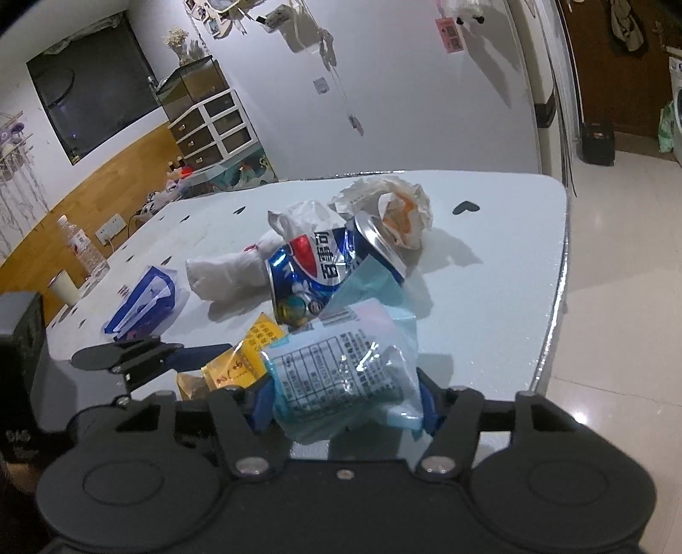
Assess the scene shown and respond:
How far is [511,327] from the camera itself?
0.18 metres

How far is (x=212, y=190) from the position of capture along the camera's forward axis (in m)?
1.21

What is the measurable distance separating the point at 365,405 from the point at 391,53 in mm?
950

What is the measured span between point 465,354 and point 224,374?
0.506ft

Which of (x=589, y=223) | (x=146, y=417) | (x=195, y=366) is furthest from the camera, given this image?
(x=589, y=223)

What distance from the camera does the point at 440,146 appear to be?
0.87m

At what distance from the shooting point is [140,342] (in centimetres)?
21.1

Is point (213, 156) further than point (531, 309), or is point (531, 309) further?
point (213, 156)

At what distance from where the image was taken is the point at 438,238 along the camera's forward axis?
0.28 m

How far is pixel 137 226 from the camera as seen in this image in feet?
4.44

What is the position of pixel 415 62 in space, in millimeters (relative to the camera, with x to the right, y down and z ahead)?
(186, -652, 697)

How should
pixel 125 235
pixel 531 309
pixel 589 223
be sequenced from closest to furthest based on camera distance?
pixel 531 309
pixel 589 223
pixel 125 235

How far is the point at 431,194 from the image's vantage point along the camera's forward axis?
0.34 meters

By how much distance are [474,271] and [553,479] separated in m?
0.20

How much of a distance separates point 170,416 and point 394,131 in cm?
103.8

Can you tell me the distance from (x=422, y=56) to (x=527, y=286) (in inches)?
31.81

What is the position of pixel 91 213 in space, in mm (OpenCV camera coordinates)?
(-1310, -421, 1179)

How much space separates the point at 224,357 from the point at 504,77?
2.830ft

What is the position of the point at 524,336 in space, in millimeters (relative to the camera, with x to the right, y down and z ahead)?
(108, 25, 172)

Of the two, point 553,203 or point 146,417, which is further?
point 553,203

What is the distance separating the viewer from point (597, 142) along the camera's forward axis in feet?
4.67

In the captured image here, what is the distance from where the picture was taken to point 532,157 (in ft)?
2.35

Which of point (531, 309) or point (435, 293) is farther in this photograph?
point (435, 293)
